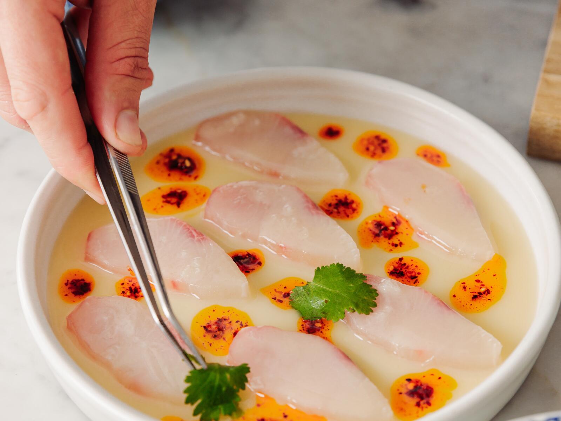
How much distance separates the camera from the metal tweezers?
about 35.6 cm
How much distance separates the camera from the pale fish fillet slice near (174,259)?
about 35.9 cm
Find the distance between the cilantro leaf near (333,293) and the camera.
about 34.0 cm
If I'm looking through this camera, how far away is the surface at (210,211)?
about 37.8 cm
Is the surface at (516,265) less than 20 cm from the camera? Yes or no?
no
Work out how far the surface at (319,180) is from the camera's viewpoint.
about 39.1 cm
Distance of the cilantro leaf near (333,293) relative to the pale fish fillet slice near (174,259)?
about 6.1 cm
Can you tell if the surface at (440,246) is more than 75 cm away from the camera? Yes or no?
no
